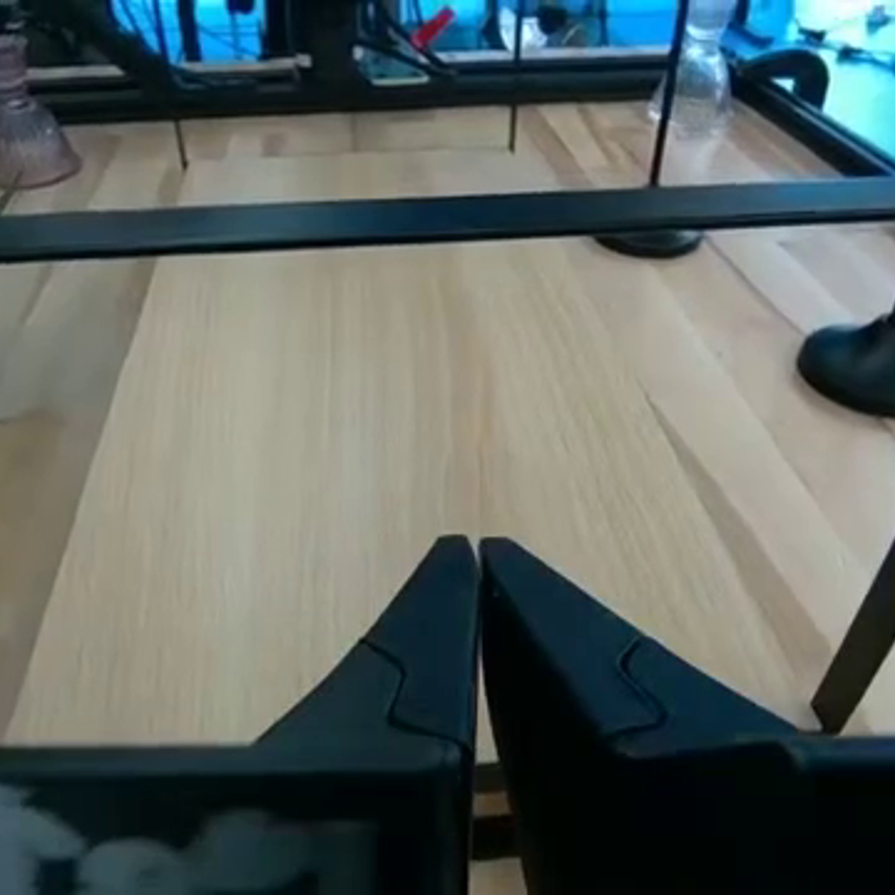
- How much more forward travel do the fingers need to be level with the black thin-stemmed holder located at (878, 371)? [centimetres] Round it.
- 26 cm.
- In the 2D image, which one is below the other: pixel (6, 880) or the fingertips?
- Pixel (6, 880).
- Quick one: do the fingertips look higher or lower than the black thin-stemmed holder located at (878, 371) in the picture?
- Lower.
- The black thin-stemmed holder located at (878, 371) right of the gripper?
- Yes.
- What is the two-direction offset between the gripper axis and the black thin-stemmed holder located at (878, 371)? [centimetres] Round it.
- Right by 20 cm, then down by 4 cm.
